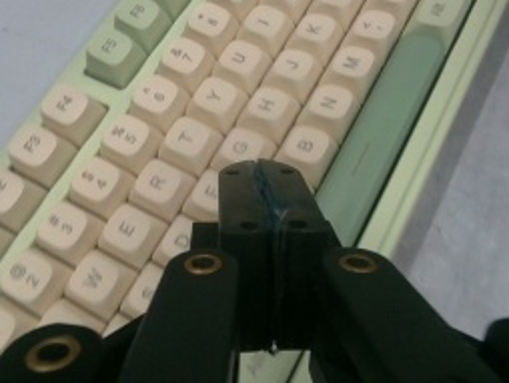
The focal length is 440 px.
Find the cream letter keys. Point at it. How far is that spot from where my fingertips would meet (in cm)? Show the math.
Where the fingertips would meet: at (252, 208), depth ≈ 10.8 cm
Cream letter keys: at (111, 167), depth ≈ 14.6 cm
Forward = object depth − fingertip depth = 14.6 − 10.8 = 3.8 cm
Right of the fingertips ≈ -4.6 cm
Down from the fingertips ≈ -1.5 cm
Distance = √(forward² + right² + down²) = √(3.8² + (-4.6)² + (-1.5)²) = 6.2 cm
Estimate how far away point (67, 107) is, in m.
0.155
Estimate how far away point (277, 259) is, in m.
0.087
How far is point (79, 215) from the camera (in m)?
0.141
